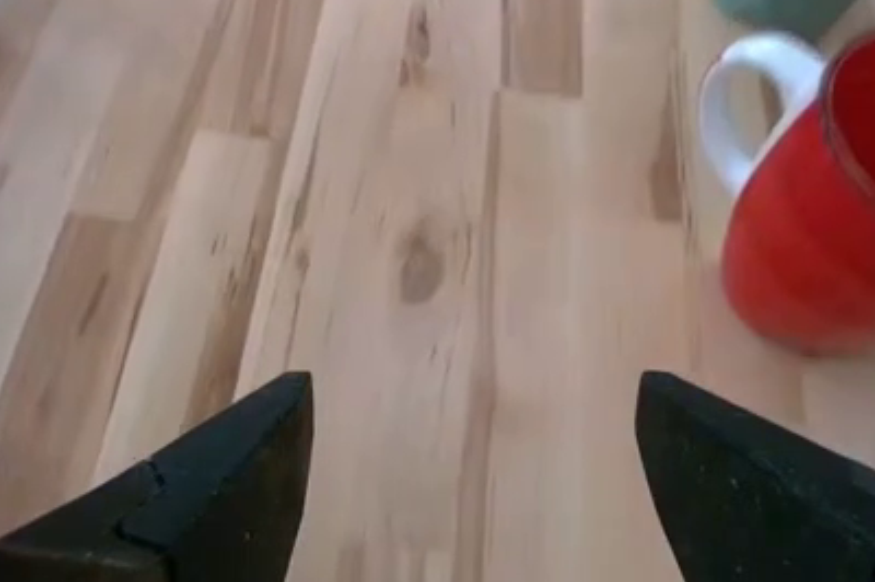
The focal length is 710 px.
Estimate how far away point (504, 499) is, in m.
0.258
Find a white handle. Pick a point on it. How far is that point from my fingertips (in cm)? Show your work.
Where the fingertips would meet: pixel (485, 406), depth ≈ 11.0 cm
White handle: pixel (768, 53), depth ≈ 23.9 cm
Forward = object depth - fingertip depth = 23.9 - 11.0 = 12.9 cm
Right of the fingertips ≈ 10.8 cm
Down from the fingertips ≈ -9.7 cm
Distance = √(forward² + right² + down²) = √(12.9² + 10.8² + (-9.7)²) = 19.4 cm
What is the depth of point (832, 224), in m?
0.210
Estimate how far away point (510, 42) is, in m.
0.354
